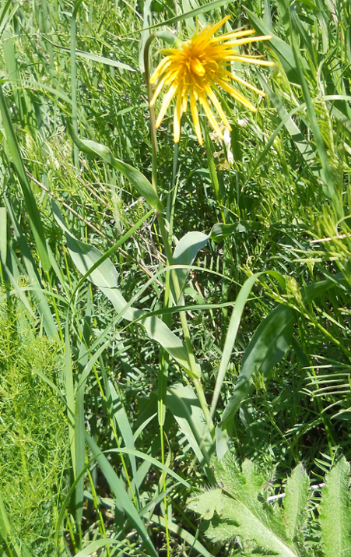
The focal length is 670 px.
Looking through the camera, the yellow petal located at (195, 116) is about 28.4cm away.
